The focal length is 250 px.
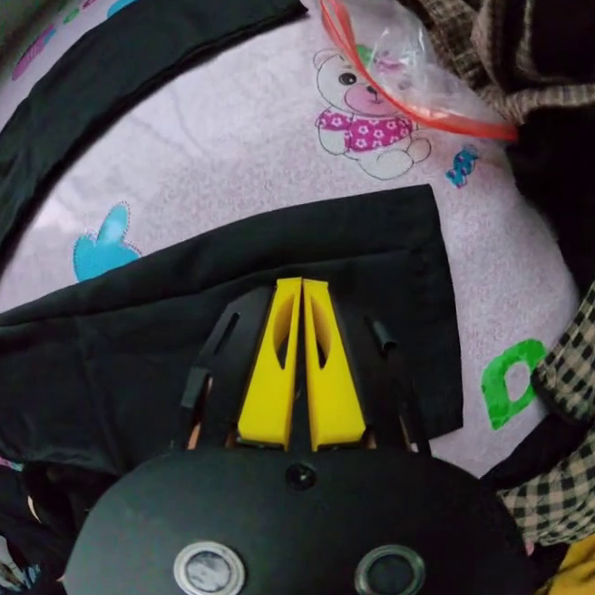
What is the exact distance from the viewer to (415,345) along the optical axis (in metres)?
0.179

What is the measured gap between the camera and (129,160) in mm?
175

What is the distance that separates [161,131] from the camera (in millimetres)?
171

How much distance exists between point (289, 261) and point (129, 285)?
13.3 centimetres

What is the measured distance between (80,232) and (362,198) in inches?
10.07

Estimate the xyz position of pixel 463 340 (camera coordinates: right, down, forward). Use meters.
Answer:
(0.133, 0.037, 0.178)

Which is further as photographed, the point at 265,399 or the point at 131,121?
the point at 131,121

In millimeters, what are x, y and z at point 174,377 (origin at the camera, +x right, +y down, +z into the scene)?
(-102, 68, 193)

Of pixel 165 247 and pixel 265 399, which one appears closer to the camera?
pixel 265 399

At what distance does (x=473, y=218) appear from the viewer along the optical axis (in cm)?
16.6

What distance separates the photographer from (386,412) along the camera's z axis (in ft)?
0.211

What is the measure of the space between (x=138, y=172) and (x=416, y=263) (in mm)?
239

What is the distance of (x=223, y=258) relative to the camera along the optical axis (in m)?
0.178

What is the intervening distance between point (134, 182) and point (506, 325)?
0.343 meters

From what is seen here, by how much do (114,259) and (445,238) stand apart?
0.272m

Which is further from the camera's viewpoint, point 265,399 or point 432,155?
point 432,155

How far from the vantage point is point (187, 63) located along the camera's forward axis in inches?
6.31

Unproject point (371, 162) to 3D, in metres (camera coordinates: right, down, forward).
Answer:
(0.055, -0.099, 0.167)

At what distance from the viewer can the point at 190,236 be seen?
0.179m

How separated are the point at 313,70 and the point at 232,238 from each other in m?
0.160

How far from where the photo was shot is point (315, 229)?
6.80 inches
